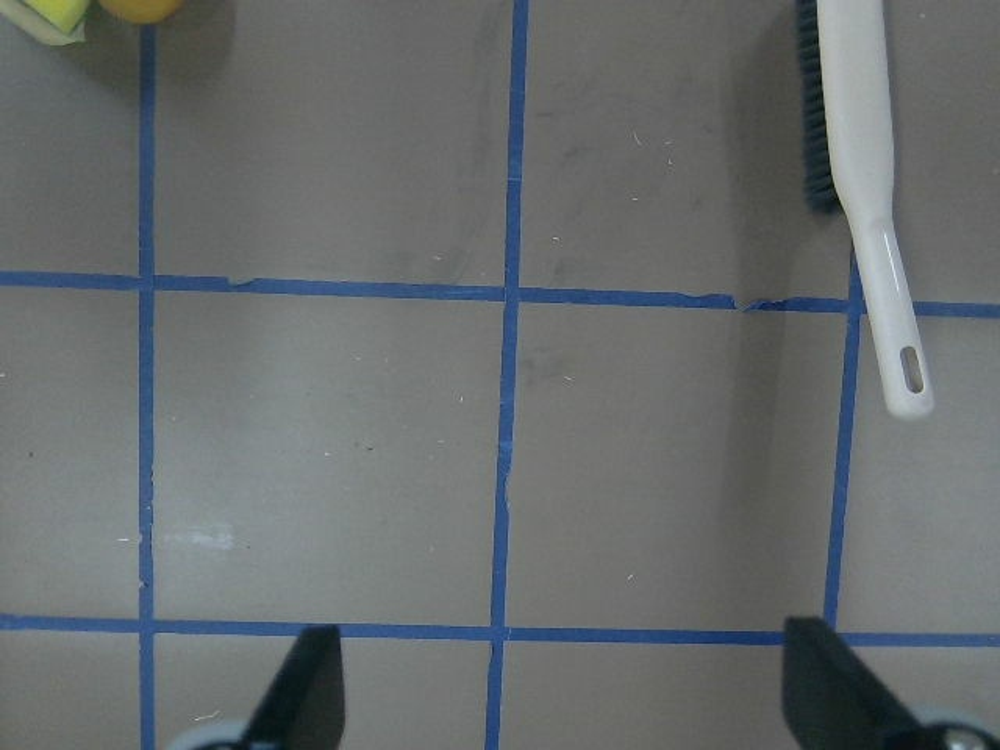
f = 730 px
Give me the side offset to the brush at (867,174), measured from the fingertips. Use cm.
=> 20.4 to the right
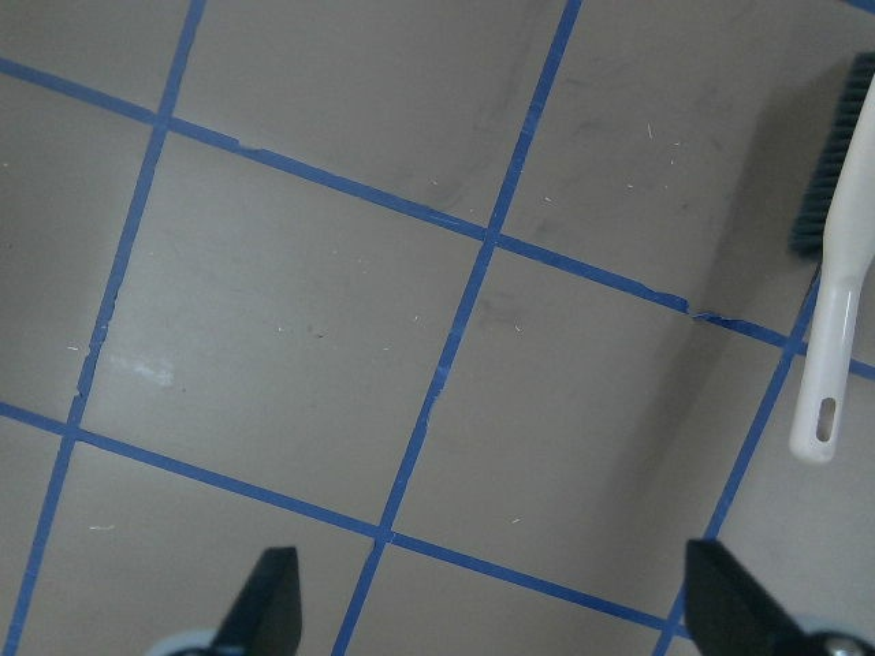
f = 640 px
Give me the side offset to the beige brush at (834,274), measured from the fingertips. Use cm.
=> 23.7 to the right
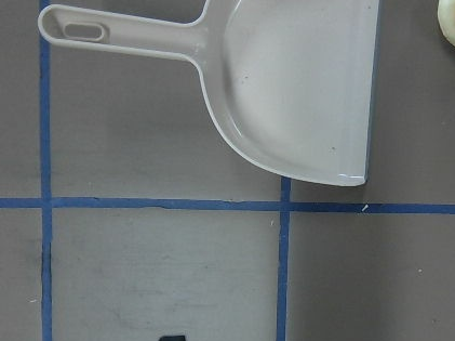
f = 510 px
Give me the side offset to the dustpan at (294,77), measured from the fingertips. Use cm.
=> 2.8 to the left
